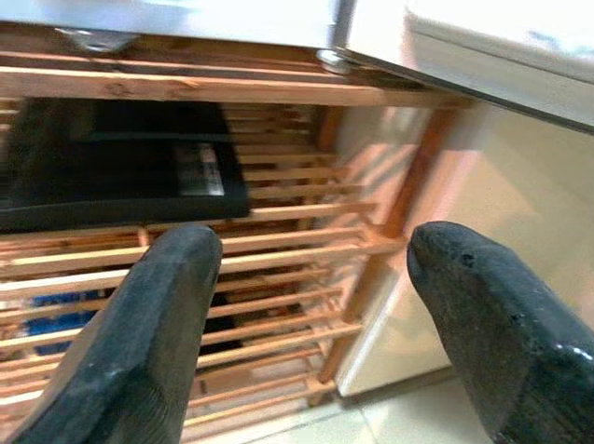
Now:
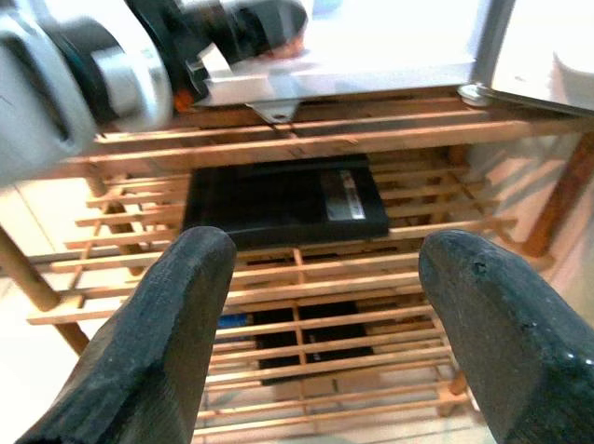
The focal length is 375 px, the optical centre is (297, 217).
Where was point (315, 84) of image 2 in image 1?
[152, 17]
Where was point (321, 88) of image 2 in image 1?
[160, 24]
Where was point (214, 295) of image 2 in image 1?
on the gripper
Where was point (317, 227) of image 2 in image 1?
[165, 201]
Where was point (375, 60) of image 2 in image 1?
[226, 2]
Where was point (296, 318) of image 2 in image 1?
hidden
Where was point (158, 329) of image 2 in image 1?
on the gripper
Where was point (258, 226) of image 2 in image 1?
[88, 197]
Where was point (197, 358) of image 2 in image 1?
on the gripper
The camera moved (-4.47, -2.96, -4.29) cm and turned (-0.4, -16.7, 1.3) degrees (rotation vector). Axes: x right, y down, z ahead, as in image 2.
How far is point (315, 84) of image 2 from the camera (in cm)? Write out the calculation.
In image 1: (152, 17)
Lens distortion: small
Without the rotation = (152, 17) rotated by (0.4, 16.7, -1.3) degrees = (263, 29)
Parallax in y = 29 − 84 = -55 px
Pixels from centre = 29 − 217 = -188 px
Depth = (focal length × move down − pixels from centre × move ahead) ÷ parallax = (375 × (-2.96) − (-188) × (-4.29)) ÷ (-55) = (-1110 − 806.52) ÷ (-55) = -1916.52 ÷ (-55) = 34.8 cm
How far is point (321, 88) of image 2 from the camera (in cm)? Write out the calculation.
In image 1: (160, 24)
Lens distortion: small
Without the rotation = (160, 24) rotated by (0.4, 16.7, -1.3) degrees = (271, 34)
Parallax in y = 34 − 88 = -54 px
Pixels from centre = 34 − 217 = -183 px
Depth = (focal length × move down − pixels from centre × move ahead) ÷ parallax = (375 × (-2.96) − (-183) × (-4.29)) ÷ (-54) = (-1110 − 785.07) ÷ (-54) = -1895.07 ÷ (-54) = 35.1 cm
